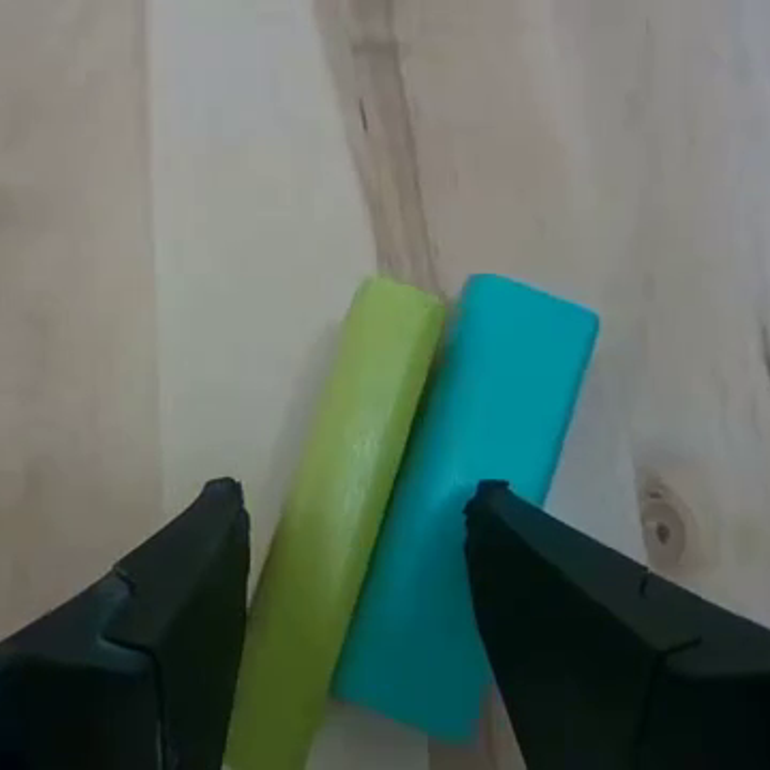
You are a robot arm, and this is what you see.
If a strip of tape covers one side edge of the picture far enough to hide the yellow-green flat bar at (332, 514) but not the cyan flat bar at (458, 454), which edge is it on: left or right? left
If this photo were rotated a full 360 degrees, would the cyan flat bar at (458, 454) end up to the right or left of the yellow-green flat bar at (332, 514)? right
